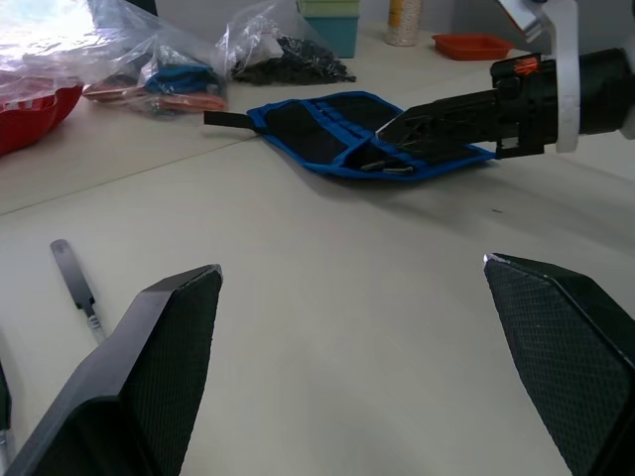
**the spot at pixel (81, 260) or the spot at pixel (408, 231) nearer to camera
Answer in a sentence.**
Between the spot at pixel (81, 260) and the spot at pixel (408, 231), the one that comes first in depth is the spot at pixel (81, 260).

**I'd like to know which is nearer the camera: the spot at pixel (590, 358) or the spot at pixel (447, 176). Answer in a sentence.**
Of the spot at pixel (590, 358) and the spot at pixel (447, 176), the one in front from the camera's view is the spot at pixel (590, 358).

**Now find how far the spot at pixel (81, 260) is from the spot at pixel (590, 358). Answer in a sentence.**
The segment joining the spot at pixel (590, 358) and the spot at pixel (81, 260) has a length of 25.2 centimetres.

**How far do you reckon the spot at pixel (408, 231) is from the spot at pixel (191, 370)? Answer in a sentence.**
The distance separating the spot at pixel (408, 231) and the spot at pixel (191, 370) is roughly 21.5 centimetres.

**How far away from the viewer does the spot at pixel (536, 248) sit? Answer in a sentence.**
From where the picture was taken, the spot at pixel (536, 248) is about 26.2 centimetres away.

**What is the depth value of the spot at pixel (540, 326)? Answer in a sentence.**
The photo places the spot at pixel (540, 326) at a depth of 7.7 centimetres.

